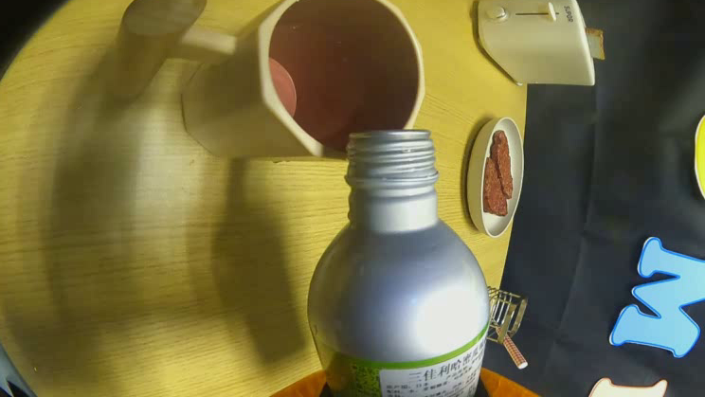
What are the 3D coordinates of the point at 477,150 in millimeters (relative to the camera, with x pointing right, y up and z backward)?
(159, 78, -381)

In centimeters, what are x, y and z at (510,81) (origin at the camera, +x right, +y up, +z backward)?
(28.2, 27.4, -50.3)

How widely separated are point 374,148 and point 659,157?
794 millimetres

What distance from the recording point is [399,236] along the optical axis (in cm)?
8.5

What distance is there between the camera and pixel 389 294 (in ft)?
0.252

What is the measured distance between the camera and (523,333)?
2.172ft

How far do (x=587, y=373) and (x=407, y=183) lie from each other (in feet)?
2.939

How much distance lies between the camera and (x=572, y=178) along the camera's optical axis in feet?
2.012

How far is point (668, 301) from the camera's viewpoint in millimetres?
403

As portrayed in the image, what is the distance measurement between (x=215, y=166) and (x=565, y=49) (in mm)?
443

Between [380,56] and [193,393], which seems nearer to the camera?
[380,56]

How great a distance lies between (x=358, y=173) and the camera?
88mm

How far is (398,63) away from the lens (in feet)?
0.452

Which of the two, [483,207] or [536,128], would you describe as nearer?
[483,207]

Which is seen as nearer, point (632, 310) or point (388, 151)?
point (388, 151)

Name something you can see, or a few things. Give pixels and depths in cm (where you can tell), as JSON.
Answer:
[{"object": "silver bottle", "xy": [399, 295], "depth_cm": 7.6}, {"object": "cup", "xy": [306, 77], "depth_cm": 18.7}, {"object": "wooden table", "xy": [108, 277]}]

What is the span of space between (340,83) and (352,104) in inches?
0.81

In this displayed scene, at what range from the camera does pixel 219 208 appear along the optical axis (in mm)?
193
